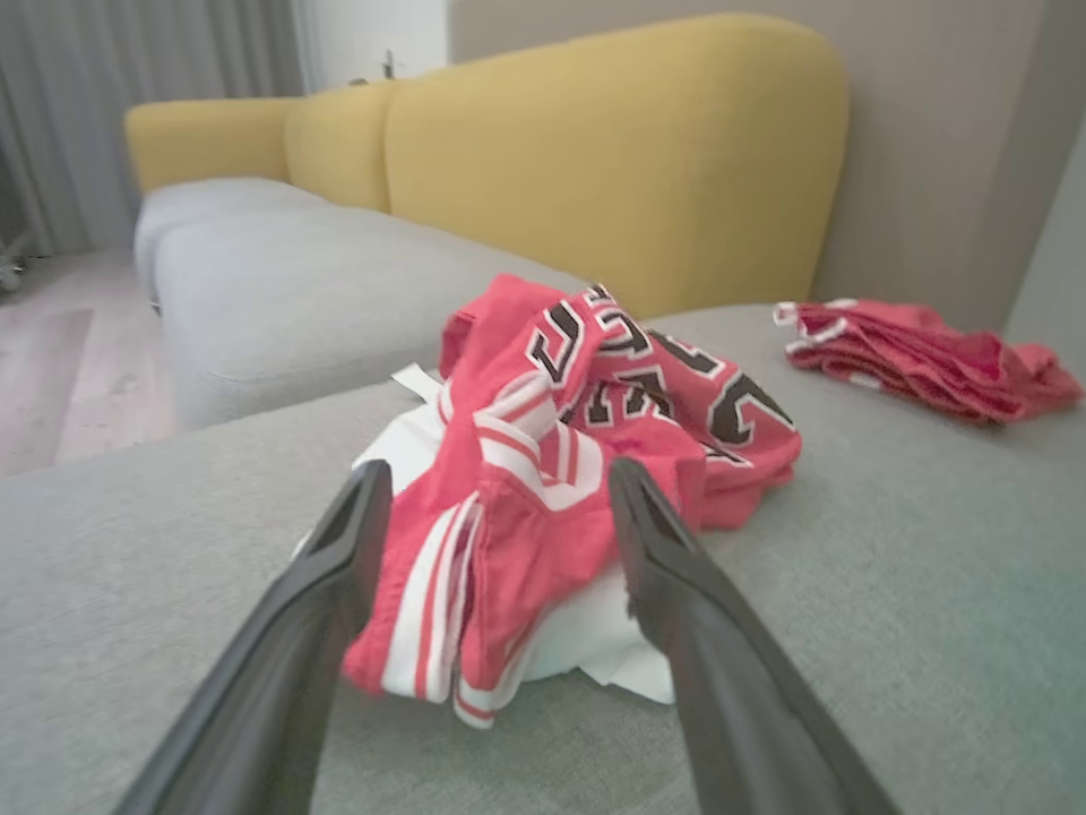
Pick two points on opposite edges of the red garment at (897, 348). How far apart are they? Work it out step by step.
Physical span ~ 21.4 cm
Endpoints: (774, 310), (1075, 403)
Span in the image = sqrt((1075 - 774)**2 + (403 - 310)**2) = 315 px
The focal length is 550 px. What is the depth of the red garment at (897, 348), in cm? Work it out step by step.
Depth = focal length * physical span / span in the image = 550 * 21.4 / 315 = 37.4 cm
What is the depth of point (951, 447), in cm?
32.4
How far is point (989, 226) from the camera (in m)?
0.71
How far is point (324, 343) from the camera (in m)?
0.59
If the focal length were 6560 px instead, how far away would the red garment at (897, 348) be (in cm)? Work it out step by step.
Depth = focal length * physical span / span in the image = 6560 * 21.4 / 315 = 445.7 cm
